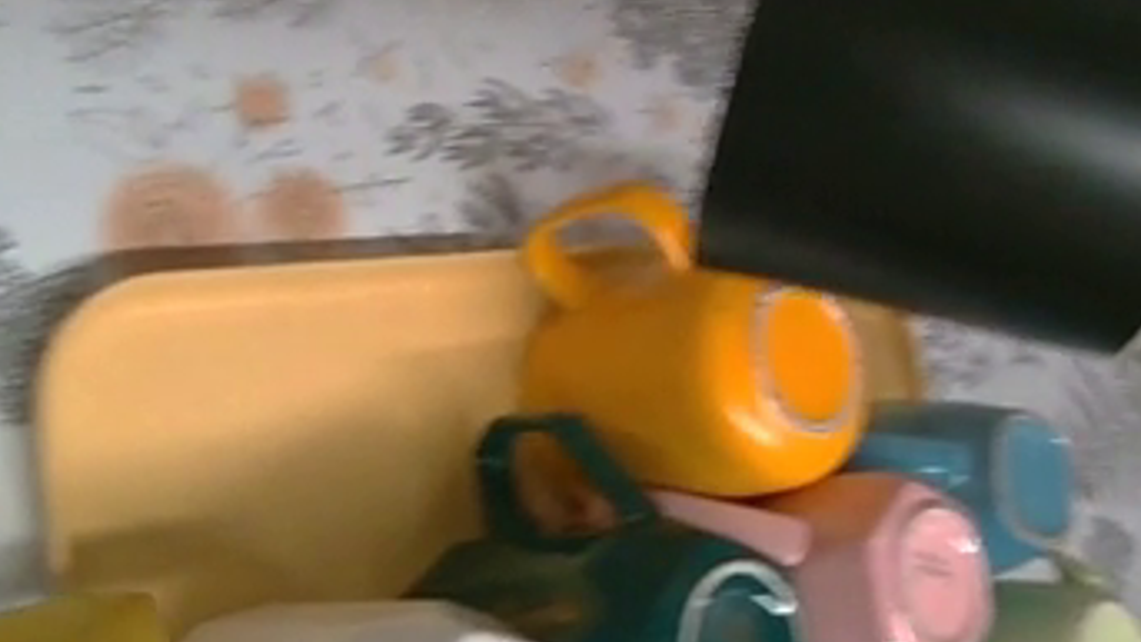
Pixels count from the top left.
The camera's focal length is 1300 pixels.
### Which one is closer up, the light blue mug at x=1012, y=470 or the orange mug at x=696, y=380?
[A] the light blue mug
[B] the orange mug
B

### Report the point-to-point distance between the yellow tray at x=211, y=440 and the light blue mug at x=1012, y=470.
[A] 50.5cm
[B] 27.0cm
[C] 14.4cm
B

